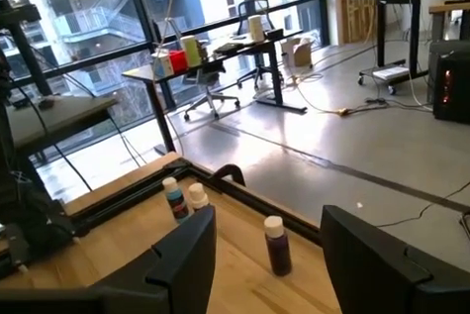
Q: How far must the end effector travel sideways and vertically to aim directly at the purple bottle located at <277, 239>? Round it. Answer in a sentence.
A: You point straight at the purple bottle located at <277, 239> after moving 4 centimetres right and 22 centimetres down.
Q: How far ahead along the tool axis is the purple bottle located at <277, 239> from the TCP? Round it. Answer in a sentence.
A: The approach-axis offset between the TCP and the purple bottle located at <277, 239> is 31 centimetres.
